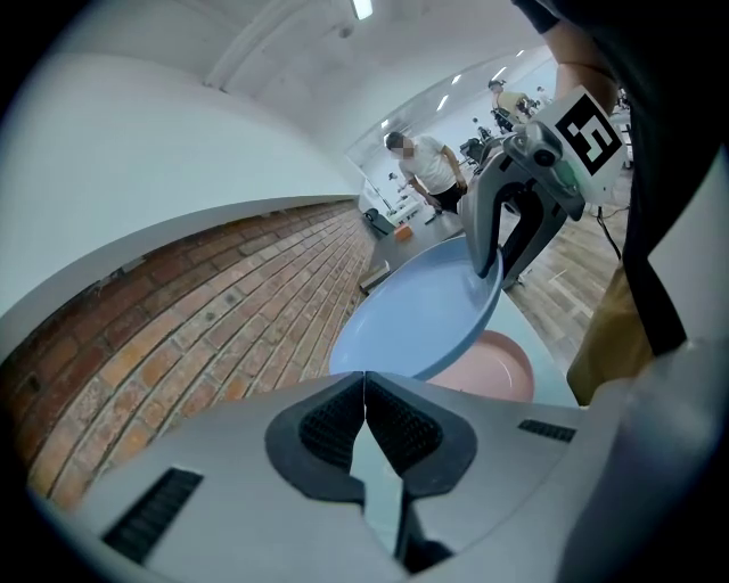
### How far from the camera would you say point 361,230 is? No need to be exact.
I'd estimate 207 cm.

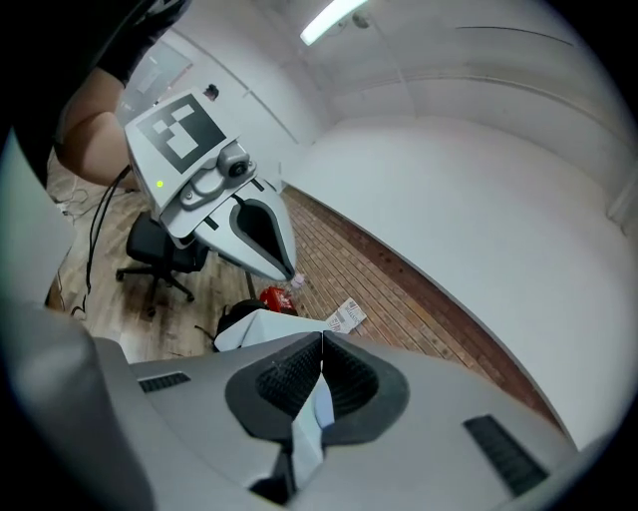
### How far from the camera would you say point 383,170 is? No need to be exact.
I'd estimate 128 cm.

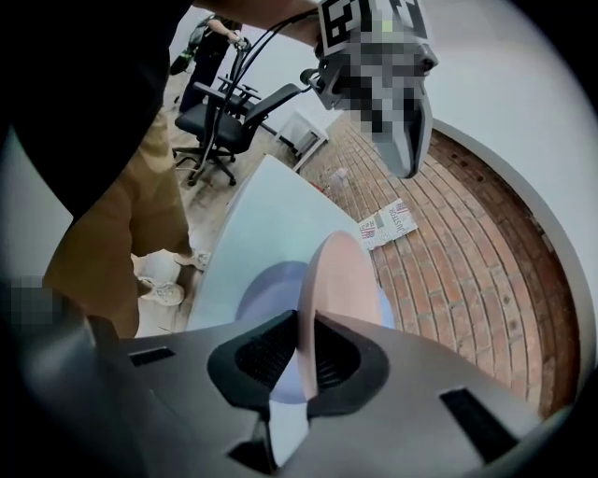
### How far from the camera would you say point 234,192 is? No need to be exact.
I'd estimate 129 cm.

